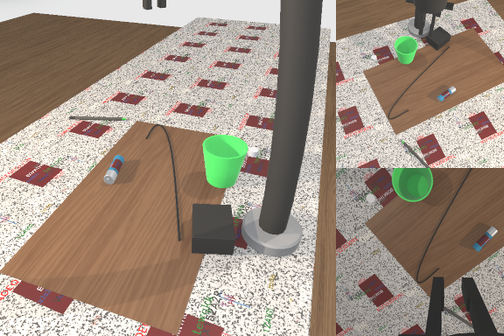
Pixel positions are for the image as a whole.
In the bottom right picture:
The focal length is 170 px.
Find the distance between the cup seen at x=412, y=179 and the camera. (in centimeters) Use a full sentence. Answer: In camera coordinates, the cup seen at x=412, y=179 has a depth of 40.5 centimeters.
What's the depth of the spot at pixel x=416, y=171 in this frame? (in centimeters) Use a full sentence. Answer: Seen from the camera, the spot at pixel x=416, y=171 lies at a depth of 38.4 centimeters.
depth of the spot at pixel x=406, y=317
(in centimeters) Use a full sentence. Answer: Seen from the camera, the spot at pixel x=406, y=317 lies at a depth of 49.9 centimeters.
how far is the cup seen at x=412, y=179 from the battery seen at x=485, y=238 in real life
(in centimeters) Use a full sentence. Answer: The cup seen at x=412, y=179 lies at a distance from the battery seen at x=485, y=238 of about 22.4 centimeters.
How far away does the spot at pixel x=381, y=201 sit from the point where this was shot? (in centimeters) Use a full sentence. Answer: In camera coordinates, the spot at pixel x=381, y=201 has a depth of 43.1 centimeters.
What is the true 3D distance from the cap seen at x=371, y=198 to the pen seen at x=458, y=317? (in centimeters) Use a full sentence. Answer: From the cap seen at x=371, y=198 to the pen seen at x=458, y=317 it is 38.8 centimeters.
